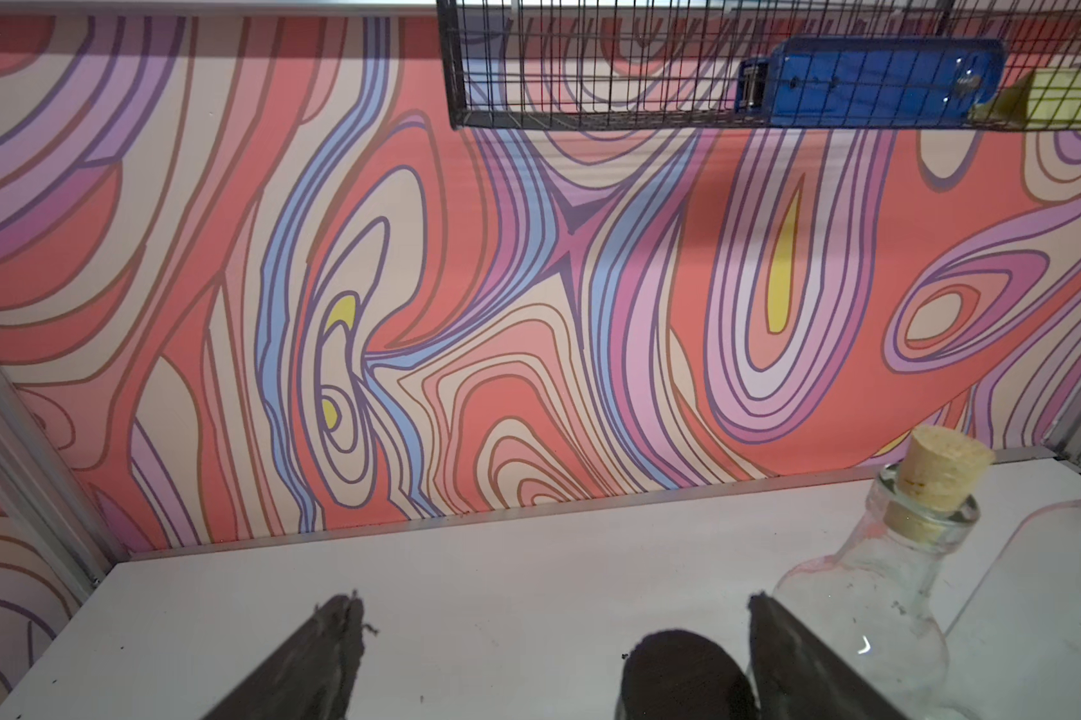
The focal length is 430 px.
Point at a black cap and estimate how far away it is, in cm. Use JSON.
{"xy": [685, 699], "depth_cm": 9.1}
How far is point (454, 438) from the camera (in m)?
0.483
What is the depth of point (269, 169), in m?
0.348
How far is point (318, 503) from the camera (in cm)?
49.1
